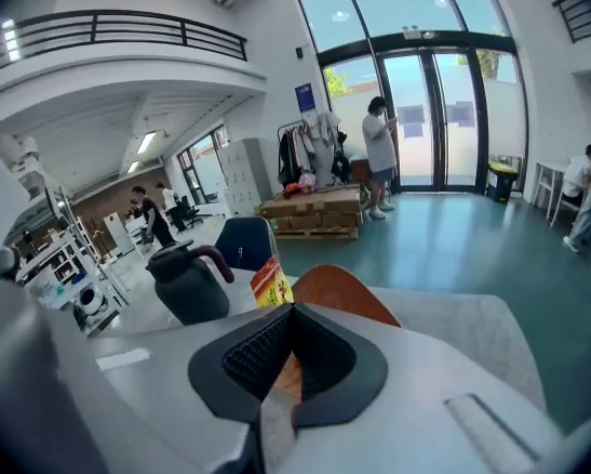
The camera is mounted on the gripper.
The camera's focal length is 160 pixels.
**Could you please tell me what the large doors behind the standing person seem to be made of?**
Glass with dark frames

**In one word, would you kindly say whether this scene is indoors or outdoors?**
Indoors

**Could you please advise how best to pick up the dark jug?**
Hold its handle, keep it upright

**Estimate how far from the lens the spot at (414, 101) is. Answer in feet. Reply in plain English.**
The camera's distance to the spot at (414, 101) comes out to 5.5 feet.

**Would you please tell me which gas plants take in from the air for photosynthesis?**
Carbon dioxide

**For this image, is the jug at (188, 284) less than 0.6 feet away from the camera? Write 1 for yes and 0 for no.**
0

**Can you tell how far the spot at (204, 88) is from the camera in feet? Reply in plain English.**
The spot at (204, 88) is at a depth of 5.1 feet.

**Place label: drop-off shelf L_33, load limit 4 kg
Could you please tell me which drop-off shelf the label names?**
The label names drop-off shelf L_33.

